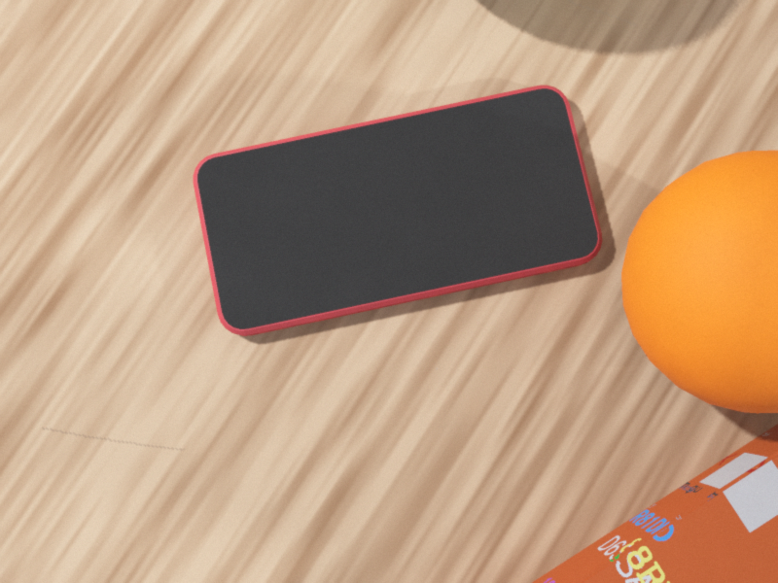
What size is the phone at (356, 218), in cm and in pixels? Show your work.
Physical size ≈ 14.2 cm
Opposite edges: (205, 250), (585, 170)
Apparent size = √((585 - 205)² + (250 - 170)²) = 388 px
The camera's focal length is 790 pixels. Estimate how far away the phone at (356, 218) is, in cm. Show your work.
Depth = focal length · physical size / apparent size = 790 · 14.2 / 388 = 28.9 cm
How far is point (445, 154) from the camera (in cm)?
28.8
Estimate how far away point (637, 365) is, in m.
0.286
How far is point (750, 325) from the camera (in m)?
0.217
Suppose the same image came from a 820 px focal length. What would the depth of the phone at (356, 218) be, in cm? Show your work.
Depth = focal length · physical size / apparent size = 820 · 14.2 / 388 = 30.0 cm
